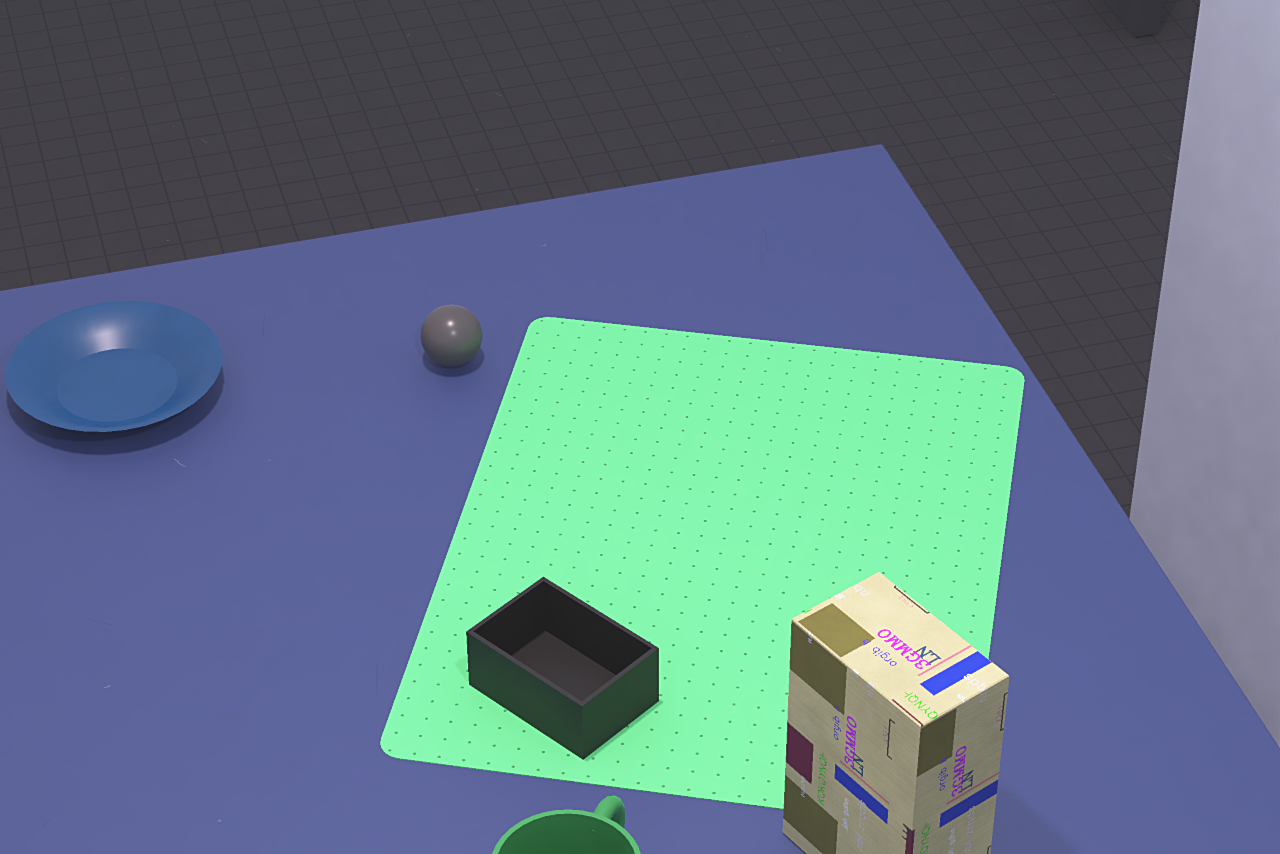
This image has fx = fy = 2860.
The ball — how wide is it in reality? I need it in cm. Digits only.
4

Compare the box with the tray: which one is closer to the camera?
box

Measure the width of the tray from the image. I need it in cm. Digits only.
11

